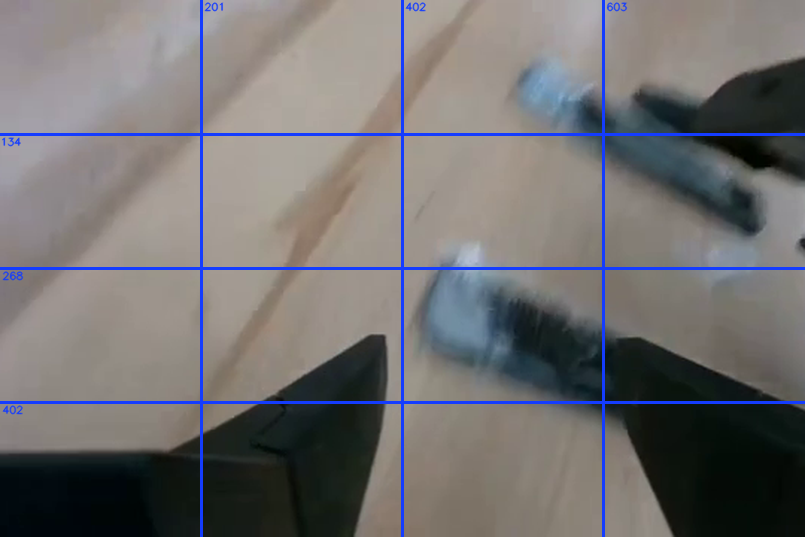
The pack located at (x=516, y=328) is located 0.048 meters from the end effector's fingertips.
